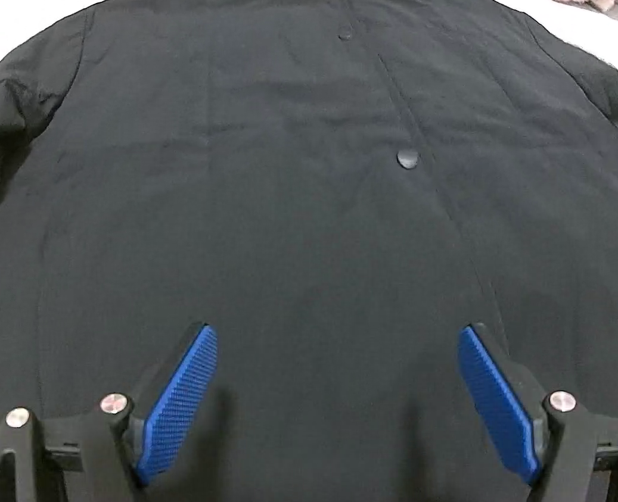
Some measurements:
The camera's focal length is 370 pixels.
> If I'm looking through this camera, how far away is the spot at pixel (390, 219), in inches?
approx. 8.9 inches
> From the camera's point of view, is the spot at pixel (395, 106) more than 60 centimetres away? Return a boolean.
false
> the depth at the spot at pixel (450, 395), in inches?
approx. 6.9 inches
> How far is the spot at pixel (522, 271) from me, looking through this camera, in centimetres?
approx. 21.4 centimetres
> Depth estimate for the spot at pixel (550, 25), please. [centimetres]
approx. 46.8 centimetres
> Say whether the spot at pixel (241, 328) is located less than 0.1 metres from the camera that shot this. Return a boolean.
false
